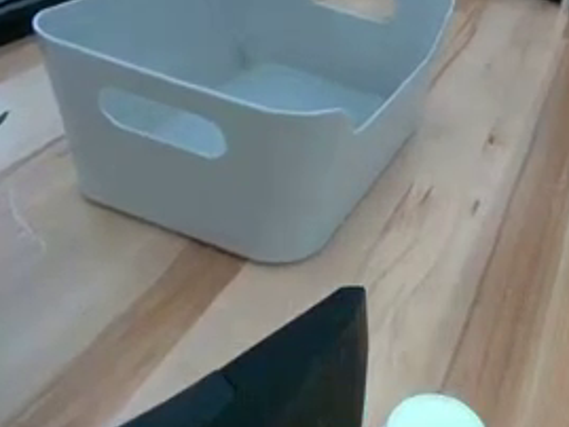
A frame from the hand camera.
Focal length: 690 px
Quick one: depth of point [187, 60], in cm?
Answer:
39.7 centimeters
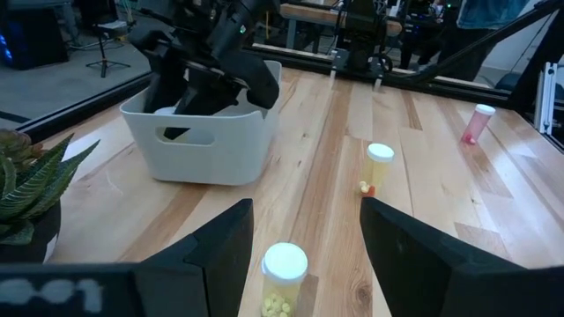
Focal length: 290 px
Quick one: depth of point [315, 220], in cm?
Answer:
29.7 centimeters
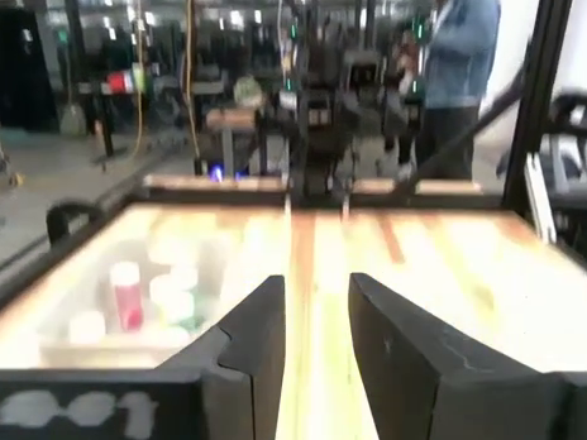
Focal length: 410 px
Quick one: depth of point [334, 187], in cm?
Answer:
79.8 centimeters
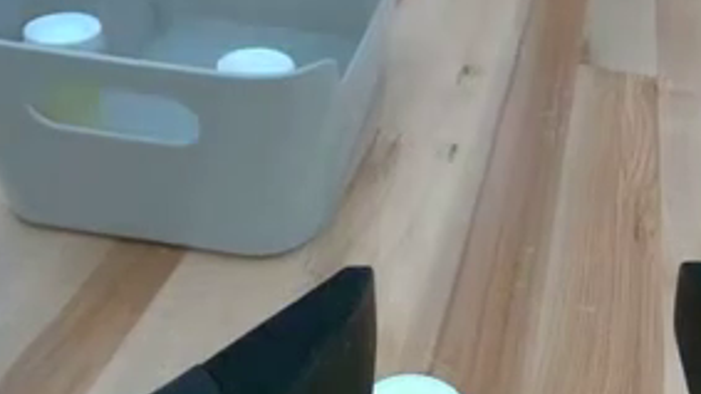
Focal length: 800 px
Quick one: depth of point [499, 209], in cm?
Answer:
33.8 centimeters
